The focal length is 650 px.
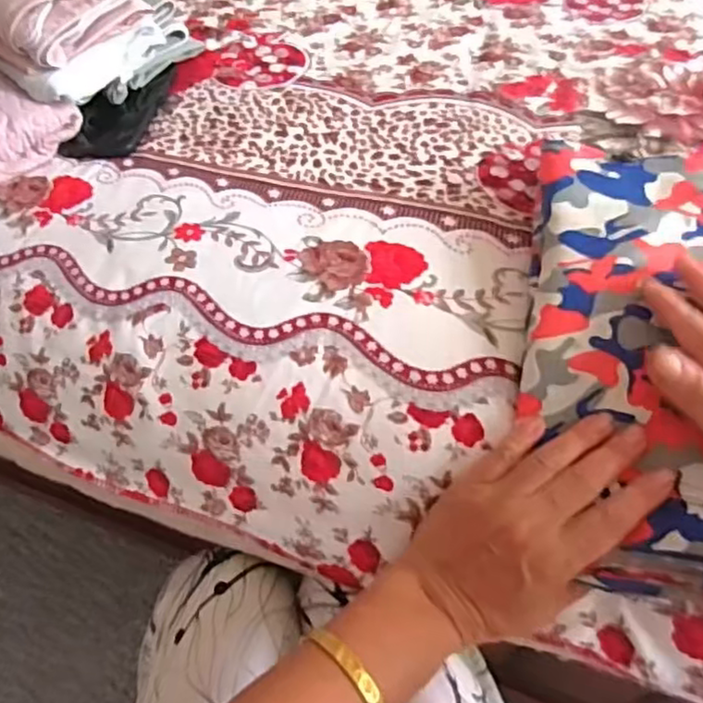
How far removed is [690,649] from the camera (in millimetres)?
397

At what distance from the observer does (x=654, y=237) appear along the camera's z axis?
461 mm

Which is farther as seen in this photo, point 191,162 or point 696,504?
point 191,162

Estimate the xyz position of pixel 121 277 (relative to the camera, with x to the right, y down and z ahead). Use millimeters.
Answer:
(-176, -57, 466)

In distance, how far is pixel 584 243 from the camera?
457 mm

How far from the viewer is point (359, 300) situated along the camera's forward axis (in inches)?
18.11

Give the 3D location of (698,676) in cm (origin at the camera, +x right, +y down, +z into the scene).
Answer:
(17.8, 16.9, 39.7)

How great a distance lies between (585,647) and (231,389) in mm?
253

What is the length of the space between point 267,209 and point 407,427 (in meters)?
0.222

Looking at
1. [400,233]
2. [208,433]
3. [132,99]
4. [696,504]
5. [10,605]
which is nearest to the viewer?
[696,504]

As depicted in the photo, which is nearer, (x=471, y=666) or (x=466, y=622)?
(x=466, y=622)

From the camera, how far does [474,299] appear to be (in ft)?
1.527

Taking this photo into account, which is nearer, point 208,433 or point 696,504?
point 696,504

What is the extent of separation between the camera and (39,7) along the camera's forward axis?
0.494m

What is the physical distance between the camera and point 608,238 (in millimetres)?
460

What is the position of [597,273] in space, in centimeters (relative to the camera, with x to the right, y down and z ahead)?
(15.3, -5.3, 44.1)

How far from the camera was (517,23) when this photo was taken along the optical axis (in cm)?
69.9

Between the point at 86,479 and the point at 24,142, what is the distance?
0.310 m

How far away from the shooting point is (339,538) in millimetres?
417

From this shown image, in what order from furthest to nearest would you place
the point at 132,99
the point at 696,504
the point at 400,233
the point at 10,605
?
the point at 10,605
the point at 132,99
the point at 400,233
the point at 696,504

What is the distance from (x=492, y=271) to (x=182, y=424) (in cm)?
24.5

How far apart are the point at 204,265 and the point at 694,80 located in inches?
19.18

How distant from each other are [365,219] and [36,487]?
25.73 inches
